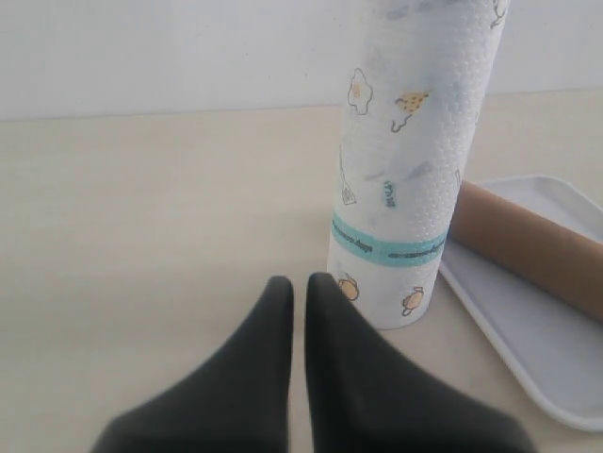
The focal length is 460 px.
I want to know how far pixel <268, 204> is from the camera. In cm, please. Round it. 47
I want to know how far pixel <399, 420> is from the camera. In cm, please. Round it. 6
I want to know how far pixel <568, 67> is from the camera. In cm, please. Round it. 72
I want to know how far pixel <385, 218> is from the camera. In cm, please. Round it. 29
I want to know how far pixel <310, 274> is from the camera. In cm, please. Round it. 38
